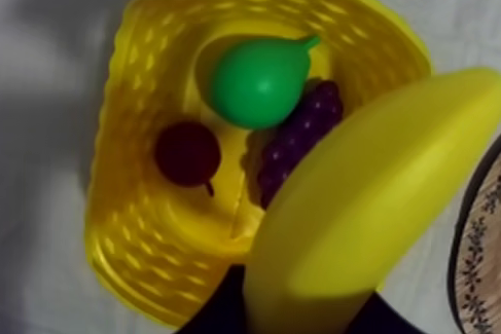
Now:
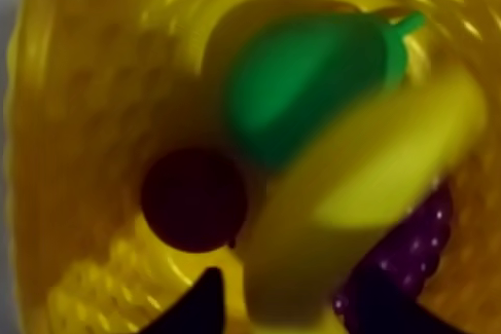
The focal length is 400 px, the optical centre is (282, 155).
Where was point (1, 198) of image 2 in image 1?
[50, 175]
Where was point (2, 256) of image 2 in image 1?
[42, 225]
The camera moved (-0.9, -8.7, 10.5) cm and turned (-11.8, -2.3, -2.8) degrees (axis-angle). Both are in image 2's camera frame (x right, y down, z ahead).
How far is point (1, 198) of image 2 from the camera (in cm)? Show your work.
In image 1: (50, 175)
Lens distortion: too large to triangulate
Depth by eye ≈ 21.7 cm
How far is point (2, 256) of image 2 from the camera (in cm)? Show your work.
In image 1: (42, 225)
Lens distortion: too large to triangulate
Depth by eye ≈ 23.5 cm
